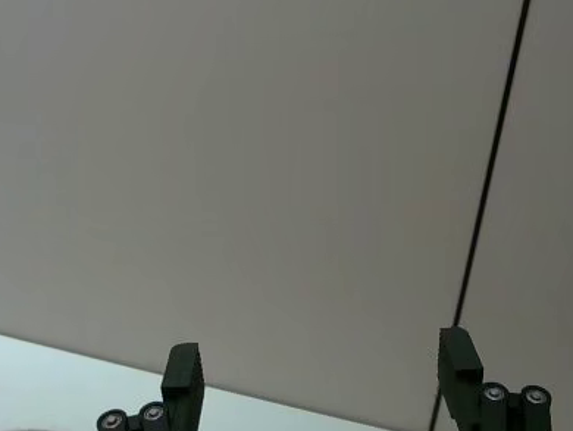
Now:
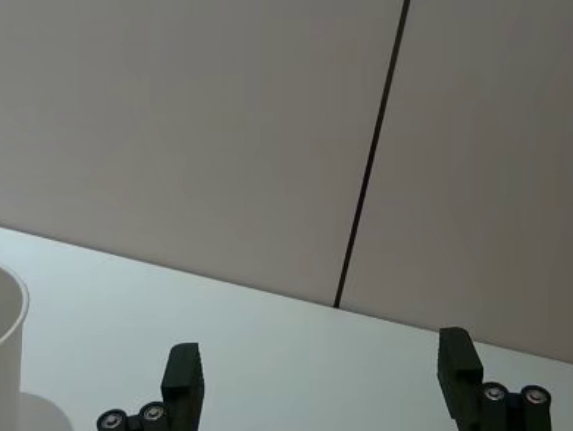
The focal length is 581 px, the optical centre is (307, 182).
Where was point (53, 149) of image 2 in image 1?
[133, 271]
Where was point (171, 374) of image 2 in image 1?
on the gripper
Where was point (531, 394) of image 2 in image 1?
on the gripper
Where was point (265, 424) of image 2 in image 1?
out of view
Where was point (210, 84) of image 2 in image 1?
[300, 203]
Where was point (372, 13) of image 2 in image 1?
[477, 126]
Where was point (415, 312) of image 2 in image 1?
out of view
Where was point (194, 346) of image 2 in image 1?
on the gripper
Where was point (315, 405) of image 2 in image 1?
out of view
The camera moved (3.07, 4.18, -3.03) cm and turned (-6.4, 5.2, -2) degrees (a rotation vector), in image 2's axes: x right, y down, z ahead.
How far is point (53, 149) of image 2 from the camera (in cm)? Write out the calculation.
Match in image 1: (133, 271)
Lens distortion: small
Without the rotation = (133, 271) rotated by (6.4, -5.2, 2) degrees = (74, 200)
Shift in y = 200 - 149 = 51 px
Pixels from centre = 200 - 182 = 18 px
Depth = (focal length * move down - pixels from centre * move ahead) / shift = (581 * 4.18 - 18 * (-3.03)) / 51 = (2428.58 - (-54.54)) / 51 = 2483.12 / 51 = 48.7 cm
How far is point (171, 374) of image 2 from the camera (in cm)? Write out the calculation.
Match in image 1: it moves with the camera, so can't triangulate
Depth ~ 15.9 cm
